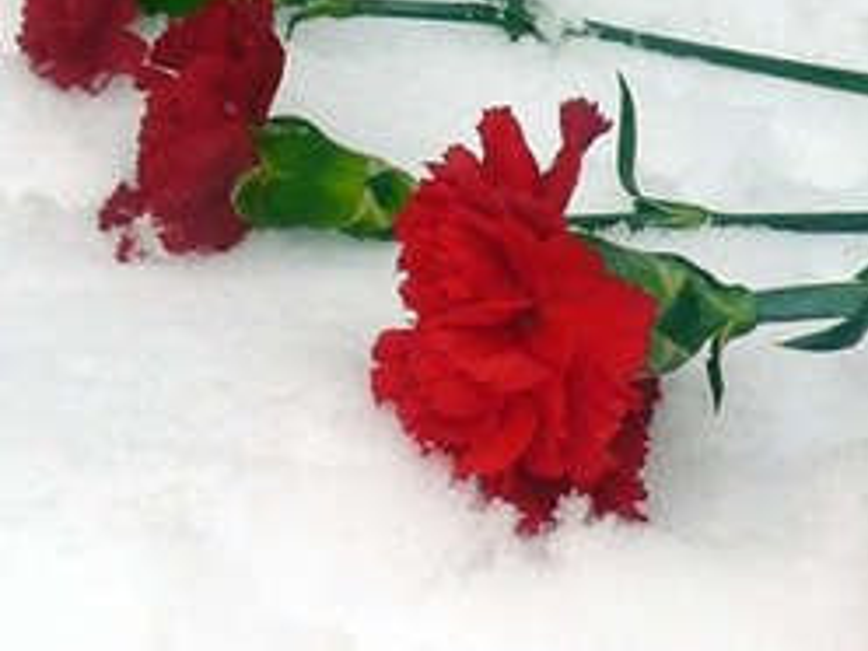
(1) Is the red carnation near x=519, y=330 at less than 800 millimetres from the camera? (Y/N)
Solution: Y
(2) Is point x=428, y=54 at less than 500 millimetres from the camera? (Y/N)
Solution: N
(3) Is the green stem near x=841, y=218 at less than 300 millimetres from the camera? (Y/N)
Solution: N
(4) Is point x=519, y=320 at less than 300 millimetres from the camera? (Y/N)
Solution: N
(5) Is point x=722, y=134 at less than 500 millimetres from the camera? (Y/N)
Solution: N
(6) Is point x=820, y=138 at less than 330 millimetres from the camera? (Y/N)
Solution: N
